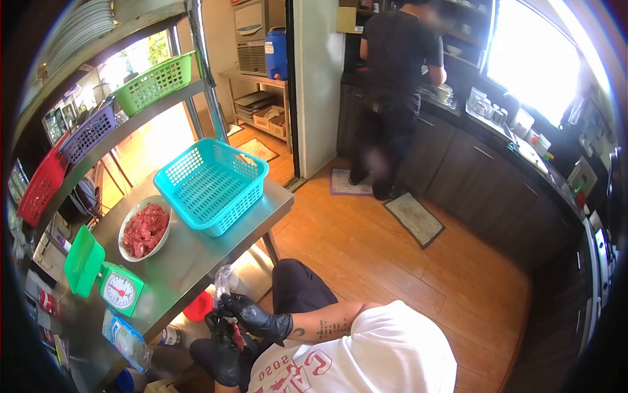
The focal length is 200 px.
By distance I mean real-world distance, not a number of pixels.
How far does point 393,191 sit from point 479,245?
37.31 inches

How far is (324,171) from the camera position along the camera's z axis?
1872mm

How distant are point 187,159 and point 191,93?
0.241 metres

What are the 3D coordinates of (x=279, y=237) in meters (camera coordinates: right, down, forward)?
(-0.259, 0.270, 1.399)

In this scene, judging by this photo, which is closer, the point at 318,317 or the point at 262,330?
the point at 262,330

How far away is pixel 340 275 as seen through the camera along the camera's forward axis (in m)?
1.179

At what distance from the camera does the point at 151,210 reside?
441mm

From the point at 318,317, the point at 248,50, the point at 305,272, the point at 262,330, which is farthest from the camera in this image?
the point at 248,50

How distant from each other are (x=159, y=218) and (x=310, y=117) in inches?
44.49

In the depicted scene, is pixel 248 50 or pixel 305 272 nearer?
pixel 305 272

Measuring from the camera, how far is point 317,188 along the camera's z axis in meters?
1.712

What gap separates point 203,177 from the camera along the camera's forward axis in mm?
611

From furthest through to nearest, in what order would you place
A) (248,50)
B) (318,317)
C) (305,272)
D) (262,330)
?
(248,50) > (305,272) > (318,317) > (262,330)

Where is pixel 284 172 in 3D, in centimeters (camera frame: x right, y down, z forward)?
(-28.9, -24.4, 181.7)

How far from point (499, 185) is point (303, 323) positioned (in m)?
1.615

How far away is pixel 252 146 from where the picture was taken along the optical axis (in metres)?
2.113

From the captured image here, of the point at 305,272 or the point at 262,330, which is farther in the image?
the point at 305,272

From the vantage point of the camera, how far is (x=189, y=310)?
656 millimetres

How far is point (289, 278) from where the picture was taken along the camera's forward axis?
63.7 centimetres

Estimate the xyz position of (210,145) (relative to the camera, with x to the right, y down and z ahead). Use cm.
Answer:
(-37.1, -18.8, 62.4)

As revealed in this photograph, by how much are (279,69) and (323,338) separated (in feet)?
5.093

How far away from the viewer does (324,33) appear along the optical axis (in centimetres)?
93.7

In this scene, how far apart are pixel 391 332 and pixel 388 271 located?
3.638 ft
